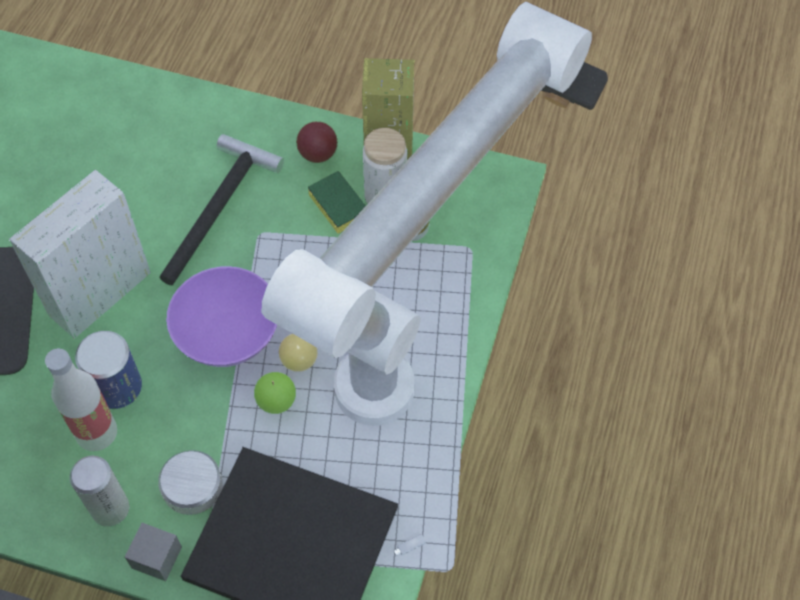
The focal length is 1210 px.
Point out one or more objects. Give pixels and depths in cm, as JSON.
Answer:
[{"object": "ball", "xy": [297, 353], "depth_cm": 173.7}, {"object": "box", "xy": [288, 535], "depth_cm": 163.6}]

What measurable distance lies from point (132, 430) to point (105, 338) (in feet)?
0.477

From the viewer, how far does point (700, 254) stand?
2.901 metres

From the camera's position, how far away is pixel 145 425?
1.742m

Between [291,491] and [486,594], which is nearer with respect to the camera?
[291,491]

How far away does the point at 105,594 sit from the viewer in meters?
2.491

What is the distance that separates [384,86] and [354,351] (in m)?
0.437

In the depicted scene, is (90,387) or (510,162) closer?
(90,387)

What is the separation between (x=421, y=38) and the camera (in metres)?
3.231

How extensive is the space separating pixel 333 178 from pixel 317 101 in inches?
49.01

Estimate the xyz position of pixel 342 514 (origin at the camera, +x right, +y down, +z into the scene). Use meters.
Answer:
(-0.078, 0.292, 1.650)

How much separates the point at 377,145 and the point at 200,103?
383mm

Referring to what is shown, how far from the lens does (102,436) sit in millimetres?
1694

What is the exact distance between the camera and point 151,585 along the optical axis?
5.338 feet

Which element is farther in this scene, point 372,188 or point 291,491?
point 372,188

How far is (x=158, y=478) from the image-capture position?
1666 mm

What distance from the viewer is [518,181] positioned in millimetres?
1954

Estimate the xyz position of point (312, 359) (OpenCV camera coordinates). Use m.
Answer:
(-0.126, 0.086, 1.751)
